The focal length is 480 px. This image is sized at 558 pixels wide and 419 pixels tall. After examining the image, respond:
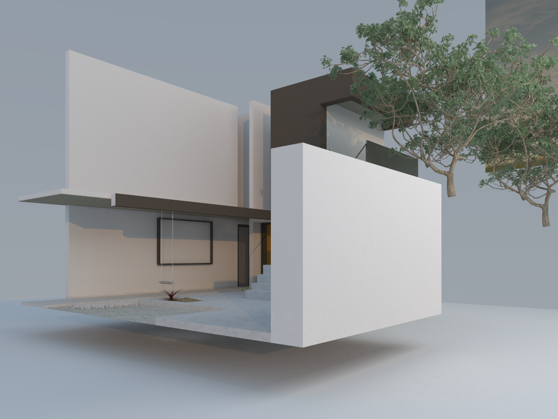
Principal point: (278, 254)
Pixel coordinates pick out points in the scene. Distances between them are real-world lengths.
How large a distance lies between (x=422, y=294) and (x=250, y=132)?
8.79m

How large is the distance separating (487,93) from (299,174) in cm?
603

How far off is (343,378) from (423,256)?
2.72m

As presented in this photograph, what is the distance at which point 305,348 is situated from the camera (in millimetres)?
8830

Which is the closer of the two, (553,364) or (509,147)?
(553,364)

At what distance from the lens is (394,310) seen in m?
7.32

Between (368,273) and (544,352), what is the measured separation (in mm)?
4083

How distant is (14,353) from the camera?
8.33 meters

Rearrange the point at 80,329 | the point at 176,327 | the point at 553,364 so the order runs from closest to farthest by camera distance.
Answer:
the point at 176,327 < the point at 553,364 < the point at 80,329

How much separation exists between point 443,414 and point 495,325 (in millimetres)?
7406

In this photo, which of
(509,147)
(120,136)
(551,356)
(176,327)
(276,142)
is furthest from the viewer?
(509,147)

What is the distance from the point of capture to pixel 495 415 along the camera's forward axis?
510 centimetres

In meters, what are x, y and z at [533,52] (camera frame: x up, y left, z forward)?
(8.61, -10.83, 20.45)

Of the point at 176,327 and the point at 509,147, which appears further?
the point at 509,147

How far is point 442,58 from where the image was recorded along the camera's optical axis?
9318 mm

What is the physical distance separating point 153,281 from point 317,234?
8.27 m

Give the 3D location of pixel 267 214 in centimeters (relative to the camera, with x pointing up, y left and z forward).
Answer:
(116, 33, 1364)

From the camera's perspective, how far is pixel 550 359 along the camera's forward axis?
7.90 m

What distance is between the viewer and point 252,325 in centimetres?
651

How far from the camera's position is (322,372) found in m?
6.98

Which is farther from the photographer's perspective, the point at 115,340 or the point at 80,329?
the point at 80,329

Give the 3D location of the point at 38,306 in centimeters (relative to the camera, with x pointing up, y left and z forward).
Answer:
(-105, 494, 987)

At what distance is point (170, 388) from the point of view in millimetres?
6141
